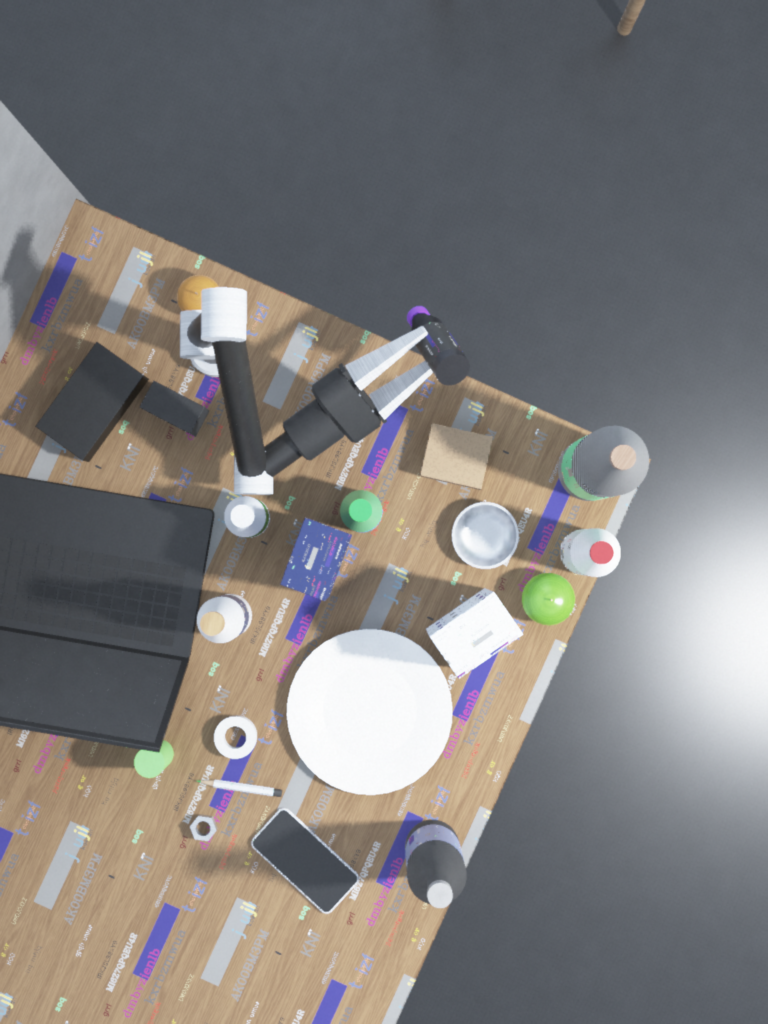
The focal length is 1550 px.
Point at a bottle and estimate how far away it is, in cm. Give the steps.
Position in the image: (604, 464)
Opposite edges: (588, 434), (618, 495)
Size in the image = sqrt((618 - 588)^2 + (495 - 434)^2) = 68 px
Actual size ≈ 8.5 cm
Distance from the camera = focal length * actual size / size in the image = 1550 * 8.5 / 68 = 193.8 cm
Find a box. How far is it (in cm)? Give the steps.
Position in the image: (316, 559)
Opposite edges: (303, 592), (328, 526)
Size in the image = sqrt((328 - 303)^2 + (592 - 526)^2) = 71 px
Actual size ≈ 9.0 cm
Distance from the camera = focal length * actual size / size in the image = 1550 * 9.0 / 71 = 196.5 cm
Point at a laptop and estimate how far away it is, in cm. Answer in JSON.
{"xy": [96, 609], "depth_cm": 215.5}
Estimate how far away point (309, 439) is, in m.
2.043
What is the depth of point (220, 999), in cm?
215.5
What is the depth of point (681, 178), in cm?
307.8
